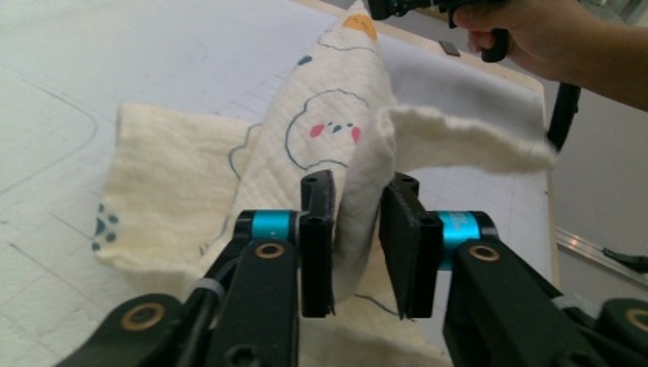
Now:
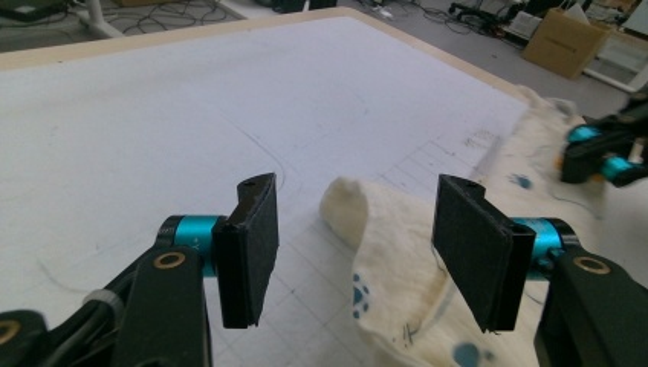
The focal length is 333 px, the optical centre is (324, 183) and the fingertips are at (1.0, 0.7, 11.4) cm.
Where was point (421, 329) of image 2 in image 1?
[209, 245]
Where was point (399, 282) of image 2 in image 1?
[189, 204]
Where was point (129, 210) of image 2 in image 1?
out of view
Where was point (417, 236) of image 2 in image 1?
[211, 154]
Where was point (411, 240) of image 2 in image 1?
[203, 159]
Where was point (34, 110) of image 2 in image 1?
out of view
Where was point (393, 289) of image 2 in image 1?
[180, 213]
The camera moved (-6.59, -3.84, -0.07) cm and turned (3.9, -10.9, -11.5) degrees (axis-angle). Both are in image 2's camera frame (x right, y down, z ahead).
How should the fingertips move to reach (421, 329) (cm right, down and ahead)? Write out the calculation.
In image 1: (209, 245)
Lens distortion: small
With the camera's turn undone = (209, 245) rotated by (-3.9, 10.9, 11.5) degrees = (263, 248)
Disparity in x = 263 - 421 = -158 px
Pixels from centre = 263 - 324 = -61 px
Depth = (focal length × move right - pixels from centre × move ahead) / disparity = (333 × (-6.59) - (-61) × (-0.07)) / (-158) = (-2194.47 - 4.27) / (-158) = -2198.74 / (-158) = 13.9 cm
Right of the camera = (x - centre x) × depth / focal length = (421 - 324) × 13.9 / 333 = 4.0 cm
Down from the camera = (y - centre y) × depth / focal length = (329 - 183) × 13.9 / 333 = 6.1 cm
From the fingertips = (right, down, depth) - fingertips = (4.0, 6.1, 13.9) - (1.0, 0.7, 11.4) = (3.0, 5.4, 2.5) cm
Between the fingers? no
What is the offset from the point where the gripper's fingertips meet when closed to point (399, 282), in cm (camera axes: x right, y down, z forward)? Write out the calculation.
In image 1: (189, 204)
Lens distortion: small
With the camera's turn undone = (189, 204) rotated by (-3.9, 10.9, 11.5) degrees = (254, 205)
Disparity in x = 254 - 399 = -145 px
Pixels from centre = 254 - 324 = -70 px
Depth = (focal length × move right - pixels from centre × move ahead) / disparity = (333 × (-6.59) - (-70) × (-0.07)) / (-145) = (-2194.47 - 4.9) / (-145) = -2199.37 / (-145) = 15.2 cm
Right of the camera = (x - centre x) × depth / focal length = (399 - 324) × 15.2 / 333 = 3.4 cm
Down from the camera = (y - centre y) × depth / focal length = (282 - 183) × 15.2 / 333 = 4.5 cm
From the fingertips = (right, down, depth) - fingertips = (3.4, 4.5, 15.2) - (1.0, 0.7, 11.4) = (2.4, 3.8, 3.8) cm
Between the fingers? no
